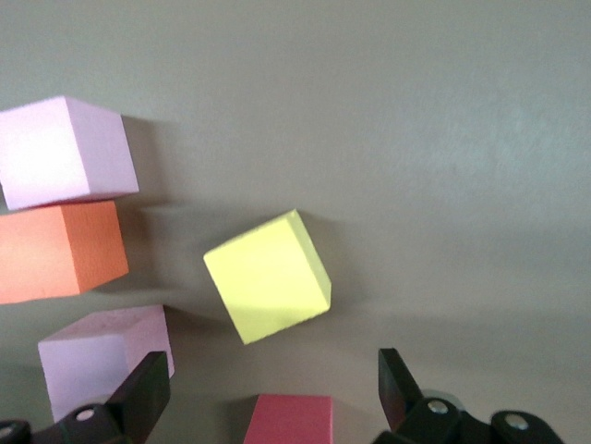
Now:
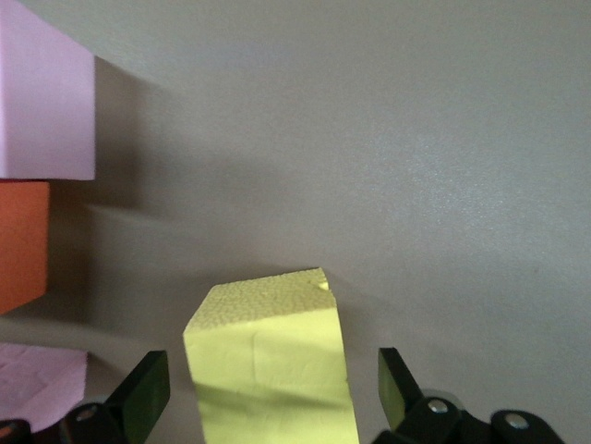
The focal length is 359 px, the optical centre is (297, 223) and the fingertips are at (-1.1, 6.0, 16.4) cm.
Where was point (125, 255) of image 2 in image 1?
[170, 236]
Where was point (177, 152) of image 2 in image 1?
[183, 159]
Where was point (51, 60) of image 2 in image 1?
[97, 125]
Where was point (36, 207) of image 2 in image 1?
[110, 217]
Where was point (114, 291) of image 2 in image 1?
[169, 261]
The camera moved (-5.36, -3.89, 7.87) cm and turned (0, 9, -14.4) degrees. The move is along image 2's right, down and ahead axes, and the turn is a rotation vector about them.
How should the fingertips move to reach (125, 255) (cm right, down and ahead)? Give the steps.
In image 1: (170, 236)
Lens distortion: small
Without the rotation = (170, 236) rotated by (0, -9, 14.4) degrees = (104, 195)
Disparity in y = 195 − 255 = -60 px
Pixels from centre = 195 − 223 = -28 px
Depth = (focal length × move down − pixels from centre × move ahead) ÷ disparity = (359 × (-3.89) − (-28) × 7.87) ÷ (-60) = (-1396.51 − (-220.36)) ÷ (-60) = -1176.15 ÷ (-60) = 19.6 cm
Right of the camera = (x − centre x) × depth ÷ focal length = (125 − 297) × 19.6 ÷ 359 = -9.4 cm
Down from the camera = (y − centre y) × depth ÷ focal length = (255 − 223) × 19.6 ÷ 359 = 1.7 cm
Offset = (right, down, depth) − fingertips = (-9.4, 1.7, 19.6) − (-1.1, 6.0, 16.4) = (-8.3, -4.3, 3.2) cm
Between the fingers? no
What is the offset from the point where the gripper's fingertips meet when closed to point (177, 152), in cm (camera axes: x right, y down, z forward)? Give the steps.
In image 1: (183, 159)
Lens distortion: small
Without the rotation = (183, 159) rotated by (0, -9, 14.4) degrees = (139, 120)
Disparity in x = 139 − 177 = -38 px
Pixels from centre = 139 − 297 = -158 px
Depth = (focal length × move right − pixels from centre × move ahead) ÷ disparity = (359 × (-5.36) − (-158) × 7.87) ÷ (-38) = (-1924.24 − (-1243.46)) ÷ (-38) = -680.78 ÷ (-38) = 17.9 cm
Right of the camera = (x − centre x) × depth ÷ focal length = (177 − 297) × 17.9 ÷ 359 = -6.0 cm
Down from the camera = (y − centre y) × depth ÷ focal length = (152 − 223) × 17.9 ÷ 359 = -3.5 cm
Offset = (right, down, depth) − fingertips = (-6.0, -3.5, 17.9) − (-1.1, 6.0, 16.4) = (-4.9, -9.5, 1.5) cm
Between the fingers? no
